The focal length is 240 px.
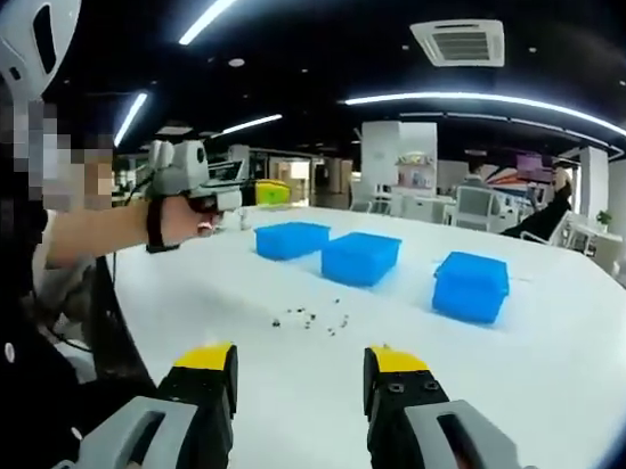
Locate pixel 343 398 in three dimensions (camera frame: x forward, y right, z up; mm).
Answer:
(171, 29, -141)

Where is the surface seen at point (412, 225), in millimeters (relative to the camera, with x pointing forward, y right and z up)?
(957, 420, 37)

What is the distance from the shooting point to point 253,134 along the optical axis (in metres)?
4.512

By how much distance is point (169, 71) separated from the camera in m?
2.350

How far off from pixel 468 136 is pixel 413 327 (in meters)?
5.312

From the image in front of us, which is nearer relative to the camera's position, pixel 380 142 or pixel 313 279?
pixel 313 279

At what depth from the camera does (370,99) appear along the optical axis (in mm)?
3455

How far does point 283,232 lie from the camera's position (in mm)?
650

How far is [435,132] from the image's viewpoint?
351.2 centimetres

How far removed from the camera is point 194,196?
27.2cm

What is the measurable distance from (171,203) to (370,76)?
3.497m

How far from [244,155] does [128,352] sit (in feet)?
16.100

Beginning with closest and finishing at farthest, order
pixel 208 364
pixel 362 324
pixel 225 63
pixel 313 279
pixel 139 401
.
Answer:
pixel 139 401 → pixel 208 364 → pixel 362 324 → pixel 313 279 → pixel 225 63

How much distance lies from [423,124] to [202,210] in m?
4.395

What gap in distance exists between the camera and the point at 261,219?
3.357ft

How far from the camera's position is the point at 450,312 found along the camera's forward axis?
297 mm

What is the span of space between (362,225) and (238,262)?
0.570 meters

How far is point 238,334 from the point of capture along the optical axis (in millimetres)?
256

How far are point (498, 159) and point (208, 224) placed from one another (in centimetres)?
550.8

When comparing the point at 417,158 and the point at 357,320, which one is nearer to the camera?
the point at 357,320

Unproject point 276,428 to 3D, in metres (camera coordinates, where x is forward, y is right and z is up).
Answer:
(0.137, -0.025, -0.148)

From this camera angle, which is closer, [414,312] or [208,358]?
[208,358]

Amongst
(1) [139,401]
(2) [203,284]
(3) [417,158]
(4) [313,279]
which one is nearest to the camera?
(1) [139,401]
